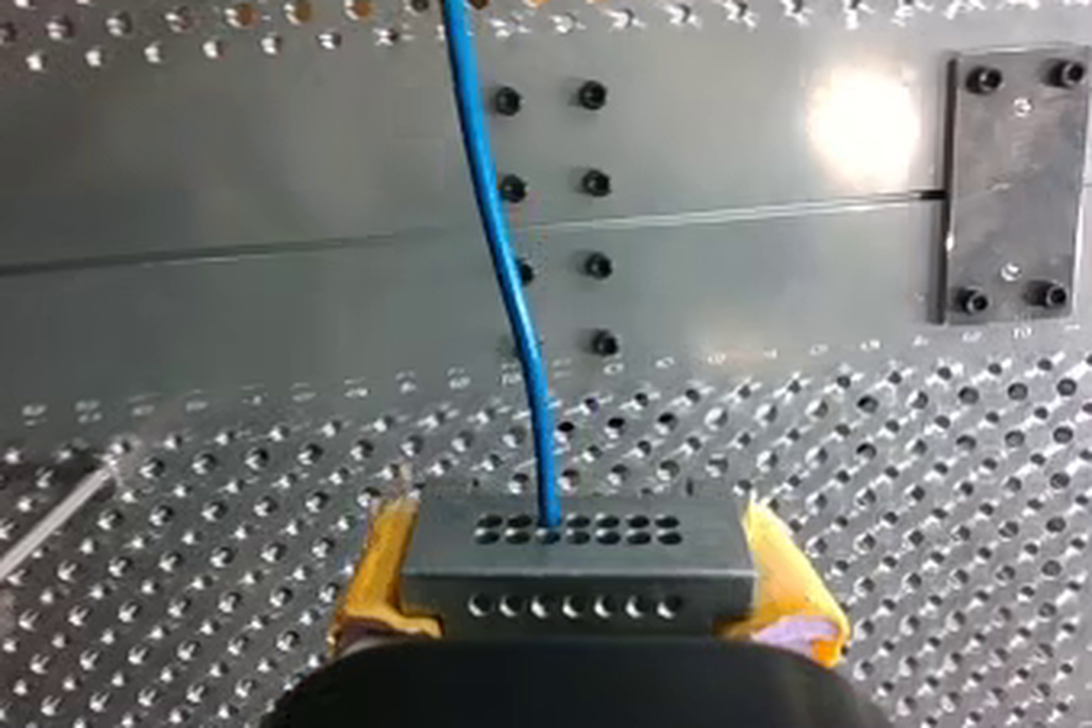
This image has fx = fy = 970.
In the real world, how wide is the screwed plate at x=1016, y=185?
Around 5.0 centimeters across.
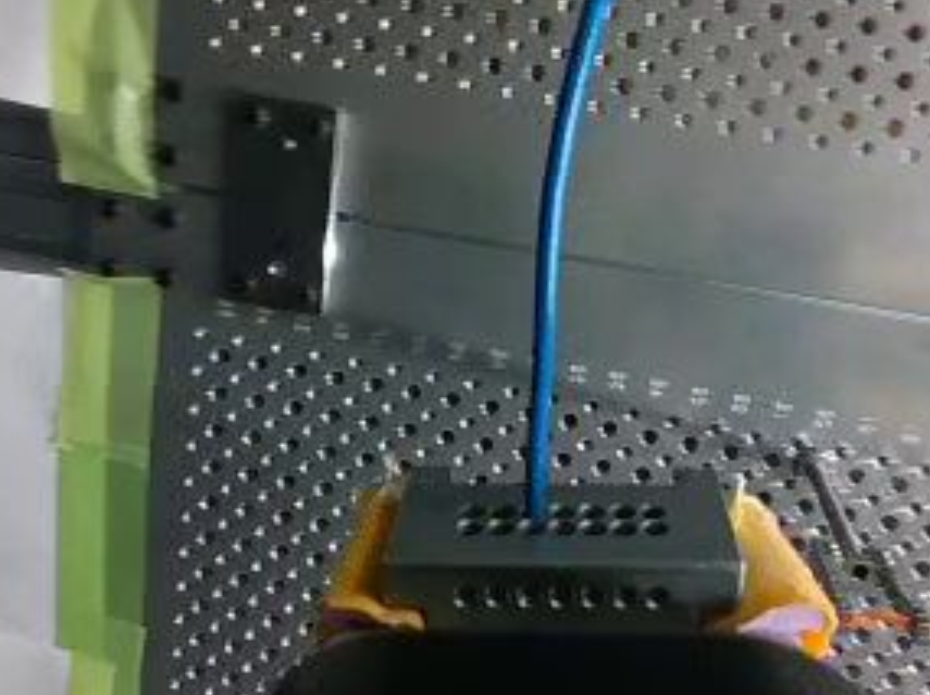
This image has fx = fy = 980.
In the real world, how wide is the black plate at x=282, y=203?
Around 5.4 centimeters across.
